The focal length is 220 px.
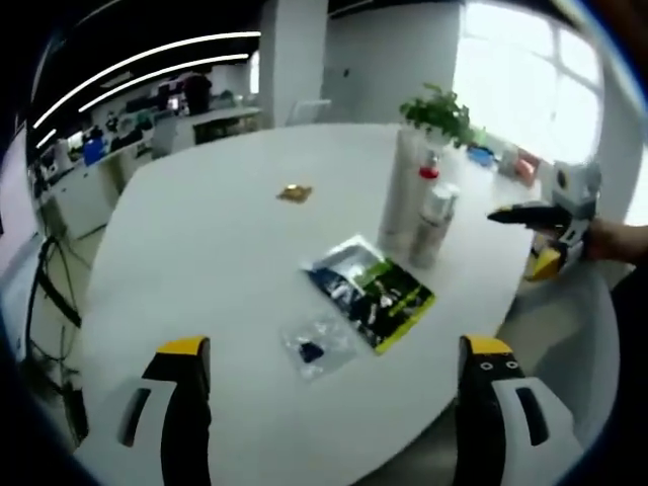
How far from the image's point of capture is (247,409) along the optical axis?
6.01 inches

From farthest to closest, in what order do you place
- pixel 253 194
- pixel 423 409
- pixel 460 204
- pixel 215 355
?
pixel 460 204
pixel 253 194
pixel 215 355
pixel 423 409

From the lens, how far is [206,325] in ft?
0.715

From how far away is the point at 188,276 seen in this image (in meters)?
0.270

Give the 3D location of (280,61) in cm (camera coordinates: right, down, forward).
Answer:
(-60.5, -227.5, 194.6)

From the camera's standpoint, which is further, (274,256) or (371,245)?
(371,245)

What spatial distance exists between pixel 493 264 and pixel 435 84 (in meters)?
2.579

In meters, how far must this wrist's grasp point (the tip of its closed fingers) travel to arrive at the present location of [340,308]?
0.132

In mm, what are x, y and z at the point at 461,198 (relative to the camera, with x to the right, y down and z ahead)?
(374, -123, 520)

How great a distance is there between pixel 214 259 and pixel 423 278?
1.048 feet

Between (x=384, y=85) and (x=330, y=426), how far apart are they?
3254mm

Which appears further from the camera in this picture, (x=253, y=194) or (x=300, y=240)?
(x=253, y=194)

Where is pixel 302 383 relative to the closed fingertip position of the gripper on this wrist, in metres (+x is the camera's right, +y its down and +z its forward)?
(-0.024, 0.091, 0.058)

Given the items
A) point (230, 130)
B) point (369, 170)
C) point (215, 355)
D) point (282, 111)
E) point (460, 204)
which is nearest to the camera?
point (215, 355)

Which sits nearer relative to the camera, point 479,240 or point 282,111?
point 479,240

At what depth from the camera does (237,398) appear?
0.524 feet

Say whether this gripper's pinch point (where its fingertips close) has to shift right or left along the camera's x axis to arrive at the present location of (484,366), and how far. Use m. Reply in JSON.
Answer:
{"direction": "right", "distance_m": 0.064}

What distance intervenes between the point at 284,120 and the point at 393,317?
2.946m

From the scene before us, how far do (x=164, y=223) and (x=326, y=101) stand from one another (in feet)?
4.193

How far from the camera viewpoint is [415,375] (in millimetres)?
188

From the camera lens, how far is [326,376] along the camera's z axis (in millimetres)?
190

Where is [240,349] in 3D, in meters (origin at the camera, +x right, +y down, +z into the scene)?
(-0.098, 0.119, 0.203)

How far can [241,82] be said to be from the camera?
3314 millimetres

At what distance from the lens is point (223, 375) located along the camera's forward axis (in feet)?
0.579

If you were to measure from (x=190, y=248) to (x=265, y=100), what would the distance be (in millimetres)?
2882

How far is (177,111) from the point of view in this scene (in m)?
2.662

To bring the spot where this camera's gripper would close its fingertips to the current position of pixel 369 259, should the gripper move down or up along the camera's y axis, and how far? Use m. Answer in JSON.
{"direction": "up", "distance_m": 0.025}
